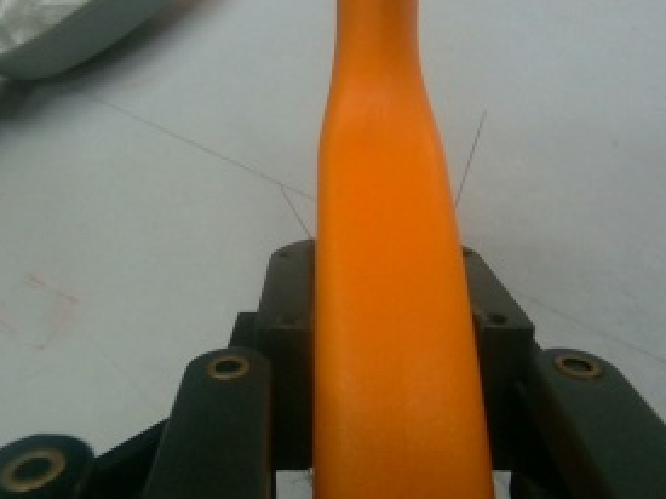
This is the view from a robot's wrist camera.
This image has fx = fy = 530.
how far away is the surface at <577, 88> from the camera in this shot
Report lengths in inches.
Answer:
Around 7.2 inches.
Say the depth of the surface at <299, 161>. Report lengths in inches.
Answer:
Approximately 8.3 inches.
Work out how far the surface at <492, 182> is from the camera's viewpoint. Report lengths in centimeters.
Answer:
17.3 centimeters, roughly.
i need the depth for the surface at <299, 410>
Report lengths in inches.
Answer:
3.1 inches, roughly.
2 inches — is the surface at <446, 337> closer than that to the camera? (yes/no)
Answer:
No
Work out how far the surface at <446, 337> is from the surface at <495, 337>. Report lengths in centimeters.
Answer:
Best guess: 0.9 centimeters.
